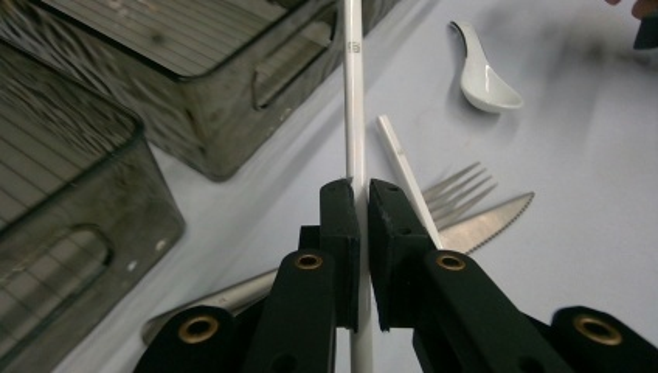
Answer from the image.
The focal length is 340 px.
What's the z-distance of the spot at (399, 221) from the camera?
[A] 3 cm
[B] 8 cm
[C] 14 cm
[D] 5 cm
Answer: B
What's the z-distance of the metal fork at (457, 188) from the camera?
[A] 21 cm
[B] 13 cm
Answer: A
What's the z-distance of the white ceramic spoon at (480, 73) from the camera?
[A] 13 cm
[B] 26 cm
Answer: B
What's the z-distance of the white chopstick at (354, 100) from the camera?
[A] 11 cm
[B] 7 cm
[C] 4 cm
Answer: A
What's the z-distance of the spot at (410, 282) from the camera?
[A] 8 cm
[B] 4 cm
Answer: A
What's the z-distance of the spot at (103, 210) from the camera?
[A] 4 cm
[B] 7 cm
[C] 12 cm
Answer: C
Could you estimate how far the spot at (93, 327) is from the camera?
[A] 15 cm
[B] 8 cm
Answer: A
